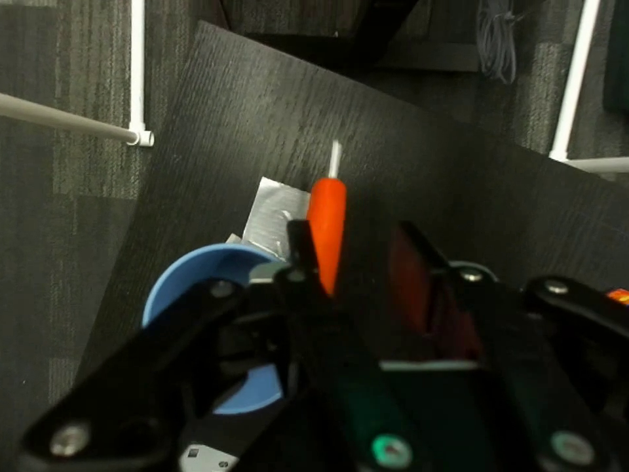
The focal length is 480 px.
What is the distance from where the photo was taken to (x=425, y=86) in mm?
1084

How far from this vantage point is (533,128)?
108.6cm

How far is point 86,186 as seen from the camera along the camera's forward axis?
43.53 inches

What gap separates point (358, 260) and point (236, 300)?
0.26 m

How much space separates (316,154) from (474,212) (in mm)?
124

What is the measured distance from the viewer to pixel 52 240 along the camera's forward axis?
1116 mm

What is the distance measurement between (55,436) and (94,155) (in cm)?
115.4

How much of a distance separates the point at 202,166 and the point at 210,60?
80mm

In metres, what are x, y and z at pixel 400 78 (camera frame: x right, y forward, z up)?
(0.189, 1.085, 0.350)

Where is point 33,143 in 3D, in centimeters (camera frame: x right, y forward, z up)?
(-66.6, 109.6, 22.1)

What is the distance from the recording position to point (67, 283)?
1.12 meters

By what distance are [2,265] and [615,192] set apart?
1.24m

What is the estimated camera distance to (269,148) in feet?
1.20

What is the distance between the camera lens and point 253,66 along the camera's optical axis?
0.36m

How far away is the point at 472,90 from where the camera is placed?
108.2 centimetres

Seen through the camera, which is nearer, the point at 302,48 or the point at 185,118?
the point at 185,118

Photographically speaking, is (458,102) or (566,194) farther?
(458,102)

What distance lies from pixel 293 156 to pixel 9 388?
45.80 inches

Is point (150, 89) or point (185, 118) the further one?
point (150, 89)

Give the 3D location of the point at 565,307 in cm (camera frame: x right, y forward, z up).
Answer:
(5.7, 11.5, -1.7)

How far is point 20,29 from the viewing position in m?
1.05
